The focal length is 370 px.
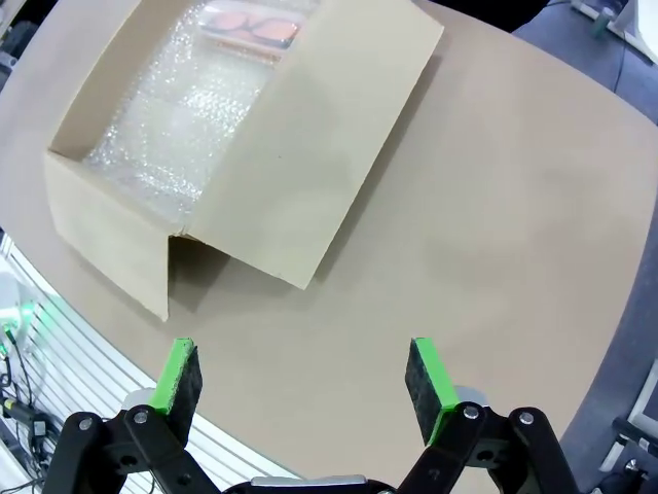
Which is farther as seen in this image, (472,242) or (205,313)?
(205,313)

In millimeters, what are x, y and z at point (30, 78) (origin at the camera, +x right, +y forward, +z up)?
(-620, 527, 364)

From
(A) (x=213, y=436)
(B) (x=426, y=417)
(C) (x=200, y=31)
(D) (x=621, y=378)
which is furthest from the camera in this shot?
(D) (x=621, y=378)

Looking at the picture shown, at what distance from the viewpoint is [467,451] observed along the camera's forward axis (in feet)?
0.275

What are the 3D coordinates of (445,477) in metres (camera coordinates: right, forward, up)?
(0.028, 0.075, -0.053)

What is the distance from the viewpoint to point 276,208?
33.7 cm

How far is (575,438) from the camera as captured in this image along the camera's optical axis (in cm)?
103.3

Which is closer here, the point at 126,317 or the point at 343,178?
the point at 343,178

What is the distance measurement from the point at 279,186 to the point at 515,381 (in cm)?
31.3

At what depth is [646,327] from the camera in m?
1.020

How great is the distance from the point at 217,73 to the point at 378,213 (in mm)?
277

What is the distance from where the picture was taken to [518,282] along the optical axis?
0.356 meters

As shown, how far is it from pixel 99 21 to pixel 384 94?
0.577m

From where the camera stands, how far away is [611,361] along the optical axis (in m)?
1.039

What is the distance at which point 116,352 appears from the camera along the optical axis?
0.595 m

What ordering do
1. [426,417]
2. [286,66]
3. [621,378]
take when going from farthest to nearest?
[621,378], [286,66], [426,417]

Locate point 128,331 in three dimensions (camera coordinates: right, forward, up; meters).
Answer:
(-0.260, 0.427, -0.100)

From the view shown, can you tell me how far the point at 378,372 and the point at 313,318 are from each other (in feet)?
0.292

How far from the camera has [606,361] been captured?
3.423 feet

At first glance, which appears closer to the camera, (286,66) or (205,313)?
(286,66)

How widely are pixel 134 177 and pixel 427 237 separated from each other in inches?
14.12

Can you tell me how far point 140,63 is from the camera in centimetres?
42.2

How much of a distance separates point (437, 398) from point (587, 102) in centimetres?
44.5
